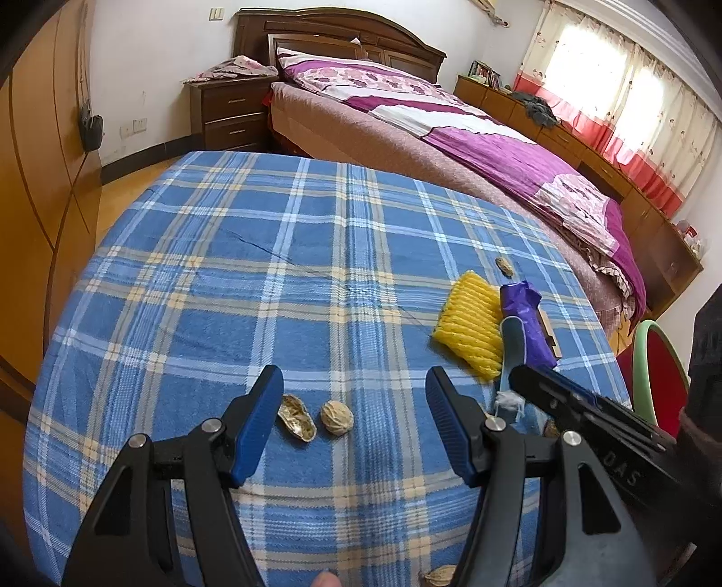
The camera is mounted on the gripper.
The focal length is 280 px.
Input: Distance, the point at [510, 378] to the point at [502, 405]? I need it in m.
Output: 0.024 m
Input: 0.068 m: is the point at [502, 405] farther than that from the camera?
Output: yes
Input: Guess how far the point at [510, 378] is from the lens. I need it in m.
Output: 0.144 m
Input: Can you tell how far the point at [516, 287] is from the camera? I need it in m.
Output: 0.193 m
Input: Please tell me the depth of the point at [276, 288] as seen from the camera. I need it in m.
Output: 0.188 m
